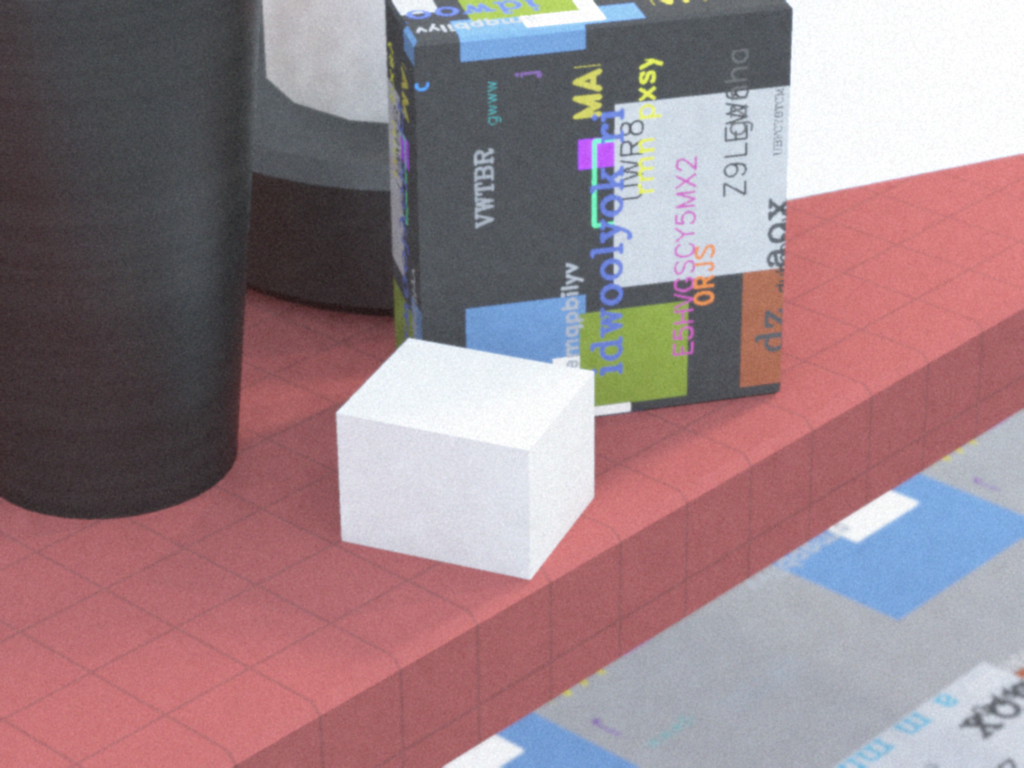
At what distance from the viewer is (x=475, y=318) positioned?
22.83 inches

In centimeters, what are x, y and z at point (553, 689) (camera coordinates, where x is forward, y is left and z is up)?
(55.8, -0.8, -5.7)

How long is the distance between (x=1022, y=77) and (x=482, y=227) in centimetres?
22.9

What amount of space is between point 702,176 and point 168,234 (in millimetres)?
107

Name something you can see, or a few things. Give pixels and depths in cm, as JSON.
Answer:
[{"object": "box", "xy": [595, 188], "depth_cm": 57.4}]

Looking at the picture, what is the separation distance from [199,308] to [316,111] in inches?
4.24

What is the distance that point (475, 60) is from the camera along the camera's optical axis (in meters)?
0.555

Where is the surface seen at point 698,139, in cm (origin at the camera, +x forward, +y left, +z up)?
(57.4, -3.6, 4.7)

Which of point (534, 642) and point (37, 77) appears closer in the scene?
point (37, 77)

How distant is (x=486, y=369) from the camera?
55.8cm

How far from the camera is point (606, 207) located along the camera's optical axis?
1.890 ft

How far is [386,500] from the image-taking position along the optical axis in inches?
21.59

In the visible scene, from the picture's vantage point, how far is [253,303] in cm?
64.5

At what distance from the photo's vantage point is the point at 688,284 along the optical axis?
1.930ft

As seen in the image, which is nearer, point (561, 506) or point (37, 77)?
point (37, 77)

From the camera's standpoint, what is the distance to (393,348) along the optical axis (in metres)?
0.625

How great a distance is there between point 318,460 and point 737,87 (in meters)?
0.108
